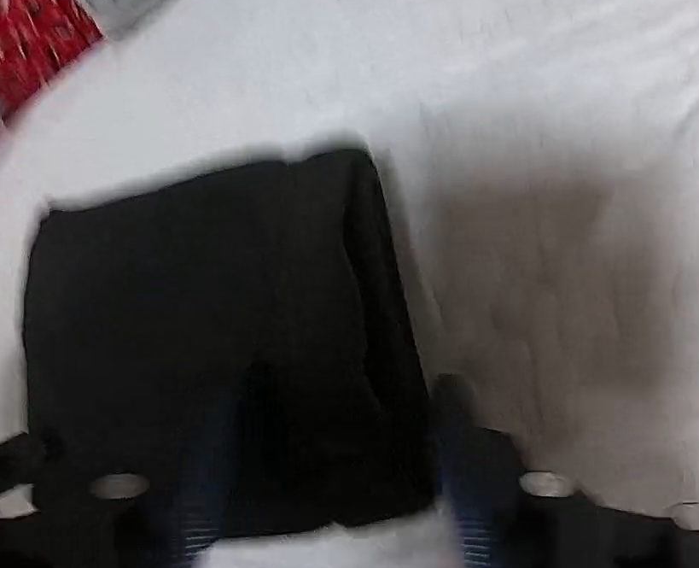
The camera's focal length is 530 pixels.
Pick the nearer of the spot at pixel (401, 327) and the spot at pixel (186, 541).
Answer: The spot at pixel (186, 541)
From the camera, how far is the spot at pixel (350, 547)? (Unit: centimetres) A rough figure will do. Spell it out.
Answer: Fifteen centimetres
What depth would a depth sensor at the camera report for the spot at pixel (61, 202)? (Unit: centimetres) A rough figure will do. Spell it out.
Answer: Thirty-six centimetres
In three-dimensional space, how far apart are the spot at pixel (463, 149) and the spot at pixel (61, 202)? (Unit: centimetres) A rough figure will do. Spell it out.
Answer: Thirty-three centimetres
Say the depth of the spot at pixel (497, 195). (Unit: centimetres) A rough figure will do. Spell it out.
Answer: Sixteen centimetres
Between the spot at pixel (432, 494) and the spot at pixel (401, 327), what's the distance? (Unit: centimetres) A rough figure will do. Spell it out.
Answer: Five centimetres
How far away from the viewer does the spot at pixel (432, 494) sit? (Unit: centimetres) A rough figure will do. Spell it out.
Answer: Fourteen centimetres
